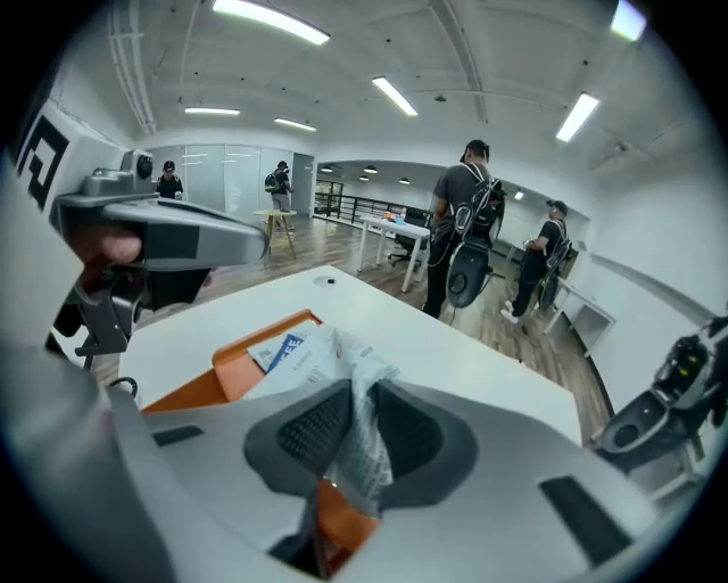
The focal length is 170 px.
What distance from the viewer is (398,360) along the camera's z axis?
11.20 inches

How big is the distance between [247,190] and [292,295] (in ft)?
18.472

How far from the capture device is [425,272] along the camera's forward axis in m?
2.715

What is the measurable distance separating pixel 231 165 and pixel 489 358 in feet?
19.844

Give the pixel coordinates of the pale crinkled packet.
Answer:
(361, 438)

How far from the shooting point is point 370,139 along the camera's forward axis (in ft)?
12.232

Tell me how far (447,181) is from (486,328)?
1.567 metres

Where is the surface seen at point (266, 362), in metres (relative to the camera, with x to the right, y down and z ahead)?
(-0.096, 0.065, 0.147)

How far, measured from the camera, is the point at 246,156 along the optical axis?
11.154 ft

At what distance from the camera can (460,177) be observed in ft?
3.009

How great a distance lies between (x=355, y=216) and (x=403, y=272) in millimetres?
3734

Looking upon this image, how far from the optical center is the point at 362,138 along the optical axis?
3.820 m

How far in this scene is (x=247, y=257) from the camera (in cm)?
9.9

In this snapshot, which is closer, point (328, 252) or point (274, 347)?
point (274, 347)

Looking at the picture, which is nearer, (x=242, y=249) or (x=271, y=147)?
(x=242, y=249)

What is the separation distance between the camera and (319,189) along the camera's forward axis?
525.3 cm

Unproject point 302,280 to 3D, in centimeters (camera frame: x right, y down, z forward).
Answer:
(-17.4, -4.0, 45.2)

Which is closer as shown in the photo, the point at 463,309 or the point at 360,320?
the point at 360,320
